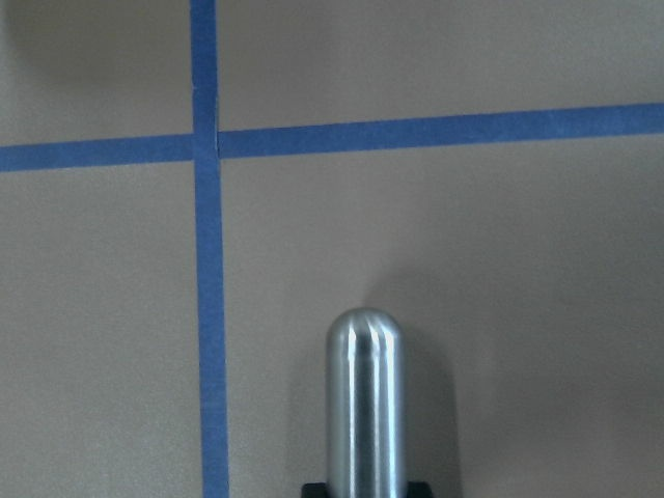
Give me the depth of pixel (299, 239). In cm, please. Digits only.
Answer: 16.9
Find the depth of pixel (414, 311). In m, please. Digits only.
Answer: 0.163
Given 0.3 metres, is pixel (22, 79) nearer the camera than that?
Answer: Yes
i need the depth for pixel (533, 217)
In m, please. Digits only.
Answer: 0.158
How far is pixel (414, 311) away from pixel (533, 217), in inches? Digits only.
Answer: 2.0
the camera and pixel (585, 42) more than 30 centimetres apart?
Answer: No
